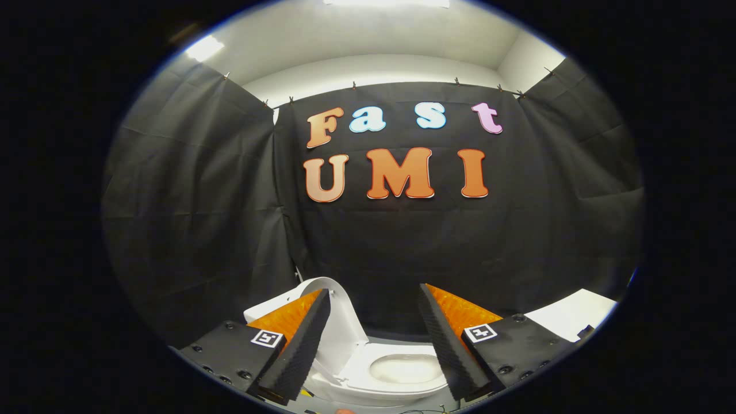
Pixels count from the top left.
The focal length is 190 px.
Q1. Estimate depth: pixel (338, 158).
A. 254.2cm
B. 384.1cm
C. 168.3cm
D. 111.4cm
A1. D

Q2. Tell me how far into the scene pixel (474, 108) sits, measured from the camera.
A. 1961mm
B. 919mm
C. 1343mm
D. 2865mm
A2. B

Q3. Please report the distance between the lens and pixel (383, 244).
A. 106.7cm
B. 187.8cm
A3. A

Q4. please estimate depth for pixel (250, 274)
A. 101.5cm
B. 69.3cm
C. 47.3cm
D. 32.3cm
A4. A

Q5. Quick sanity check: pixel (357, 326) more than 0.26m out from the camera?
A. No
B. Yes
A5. B

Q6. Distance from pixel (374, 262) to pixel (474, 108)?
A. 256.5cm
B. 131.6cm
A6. B

